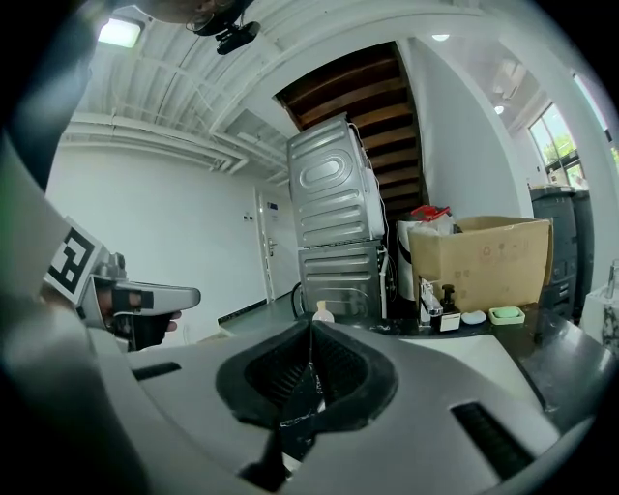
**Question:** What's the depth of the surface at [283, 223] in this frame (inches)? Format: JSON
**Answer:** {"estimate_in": 118.7}

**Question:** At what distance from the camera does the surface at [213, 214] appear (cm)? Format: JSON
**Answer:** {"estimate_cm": 179.4}

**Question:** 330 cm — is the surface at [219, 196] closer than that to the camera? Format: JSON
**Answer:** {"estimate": true}

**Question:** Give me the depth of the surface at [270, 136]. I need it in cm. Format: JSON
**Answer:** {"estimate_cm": 183.7}

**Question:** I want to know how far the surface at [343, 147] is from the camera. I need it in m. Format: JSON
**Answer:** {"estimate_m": 0.759}

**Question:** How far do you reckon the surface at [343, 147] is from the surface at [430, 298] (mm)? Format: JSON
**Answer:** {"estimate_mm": 868}

